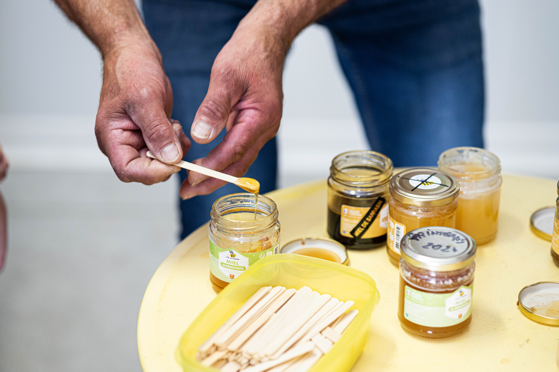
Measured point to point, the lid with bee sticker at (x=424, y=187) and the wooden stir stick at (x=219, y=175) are 194 mm apart.
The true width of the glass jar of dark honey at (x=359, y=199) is 60 mm.
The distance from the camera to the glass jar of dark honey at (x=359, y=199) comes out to 783 mm.
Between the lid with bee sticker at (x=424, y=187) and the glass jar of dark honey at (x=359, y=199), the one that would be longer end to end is the glass jar of dark honey.
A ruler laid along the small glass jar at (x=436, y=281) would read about 92 mm.
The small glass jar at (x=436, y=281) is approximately 60 mm in width.
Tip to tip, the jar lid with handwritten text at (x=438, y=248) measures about 62 mm.
